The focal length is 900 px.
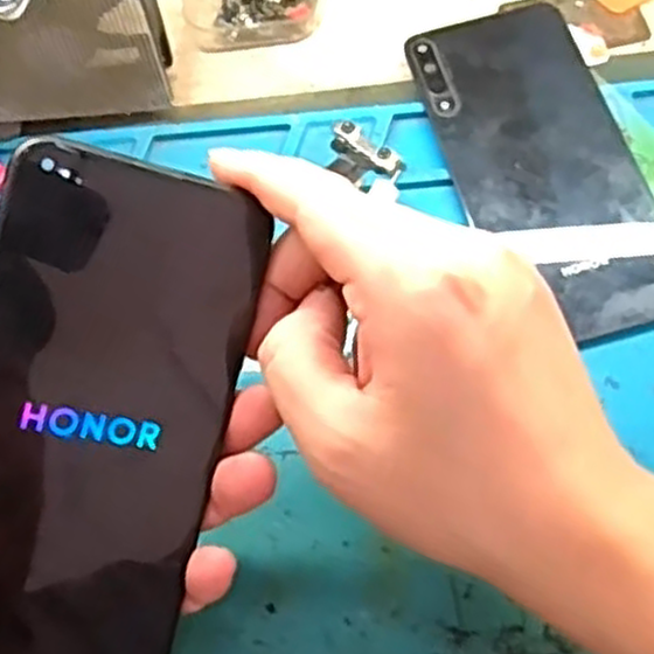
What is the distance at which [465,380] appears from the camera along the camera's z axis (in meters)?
0.216

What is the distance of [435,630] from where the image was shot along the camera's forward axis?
0.299 m

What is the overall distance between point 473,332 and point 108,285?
35.4 centimetres

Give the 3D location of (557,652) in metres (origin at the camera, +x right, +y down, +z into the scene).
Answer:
(0.074, 0.104, 0.293)

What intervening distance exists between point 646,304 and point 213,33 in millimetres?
230

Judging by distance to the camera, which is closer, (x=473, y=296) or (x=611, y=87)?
(x=473, y=296)

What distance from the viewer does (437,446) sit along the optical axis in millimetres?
221

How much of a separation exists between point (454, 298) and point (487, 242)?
25 millimetres

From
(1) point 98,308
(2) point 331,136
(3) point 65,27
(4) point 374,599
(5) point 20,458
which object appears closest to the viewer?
(4) point 374,599

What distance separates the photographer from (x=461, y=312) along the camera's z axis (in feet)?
0.709

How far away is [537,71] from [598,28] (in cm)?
4.5

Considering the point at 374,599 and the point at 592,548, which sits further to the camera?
the point at 374,599

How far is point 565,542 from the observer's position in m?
0.226

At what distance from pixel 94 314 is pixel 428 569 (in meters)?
0.296

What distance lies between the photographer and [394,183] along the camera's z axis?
363mm

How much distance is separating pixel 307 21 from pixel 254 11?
0.025 meters

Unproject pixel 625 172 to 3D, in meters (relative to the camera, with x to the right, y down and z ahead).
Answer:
(0.120, -0.062, 0.355)

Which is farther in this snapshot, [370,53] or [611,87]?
[370,53]

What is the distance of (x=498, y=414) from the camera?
0.717ft

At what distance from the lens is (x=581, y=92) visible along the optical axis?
37.0cm

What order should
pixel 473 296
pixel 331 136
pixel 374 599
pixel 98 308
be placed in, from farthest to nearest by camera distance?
pixel 98 308 → pixel 331 136 → pixel 374 599 → pixel 473 296

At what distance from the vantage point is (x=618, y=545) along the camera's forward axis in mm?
223

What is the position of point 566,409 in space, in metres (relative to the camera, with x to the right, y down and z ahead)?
(0.062, 0.021, 0.233)
